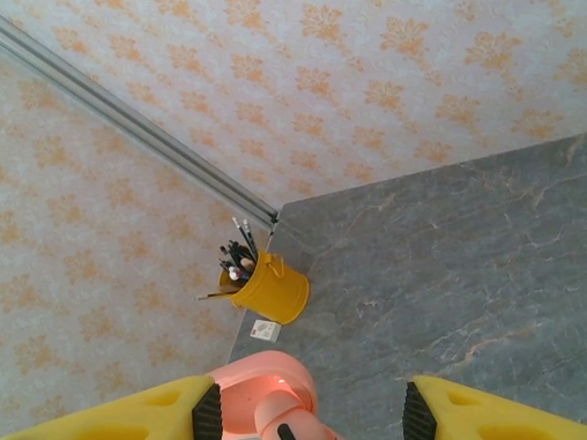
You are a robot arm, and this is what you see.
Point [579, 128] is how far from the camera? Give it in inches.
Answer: 20.6
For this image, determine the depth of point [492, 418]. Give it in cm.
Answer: 6.9
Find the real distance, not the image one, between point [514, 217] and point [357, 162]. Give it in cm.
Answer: 26.8
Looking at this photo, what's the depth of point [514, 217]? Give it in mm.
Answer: 537
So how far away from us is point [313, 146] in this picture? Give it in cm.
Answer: 72.8
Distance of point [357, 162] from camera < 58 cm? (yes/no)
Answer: no
